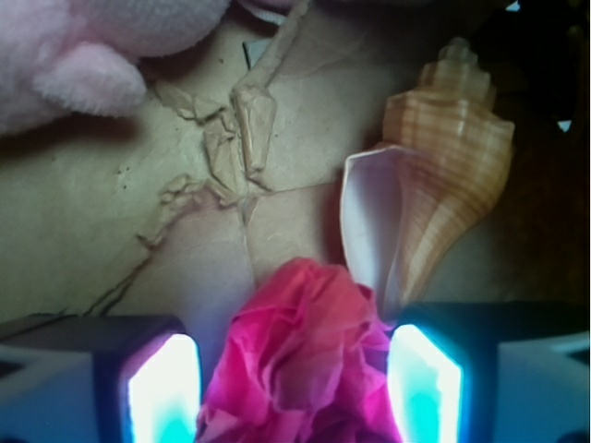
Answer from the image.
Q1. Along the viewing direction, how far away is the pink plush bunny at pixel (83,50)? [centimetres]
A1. 5.0

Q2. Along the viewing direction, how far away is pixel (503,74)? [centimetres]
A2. 10.0

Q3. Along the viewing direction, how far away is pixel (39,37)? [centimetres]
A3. 4.4

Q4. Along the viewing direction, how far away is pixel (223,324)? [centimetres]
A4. 7.9

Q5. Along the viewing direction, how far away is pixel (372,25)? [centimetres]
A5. 8.8

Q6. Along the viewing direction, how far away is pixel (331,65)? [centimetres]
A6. 8.7

